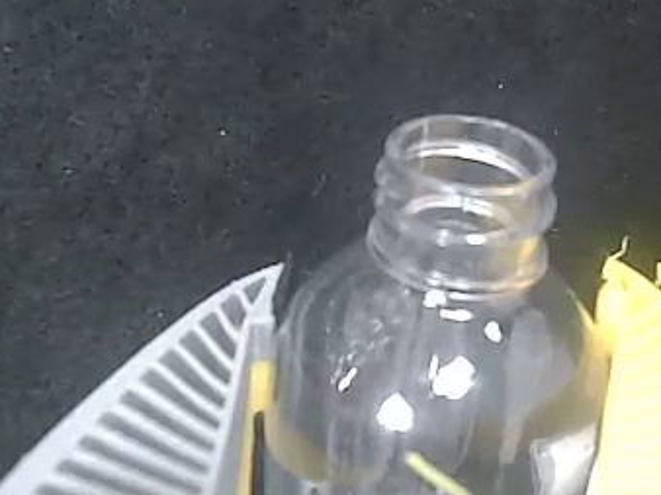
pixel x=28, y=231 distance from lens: 0.19 metres
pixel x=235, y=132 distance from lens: 0.18 metres
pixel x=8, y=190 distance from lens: 0.19 metres
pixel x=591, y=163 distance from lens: 0.18 metres
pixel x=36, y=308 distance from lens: 0.19 metres
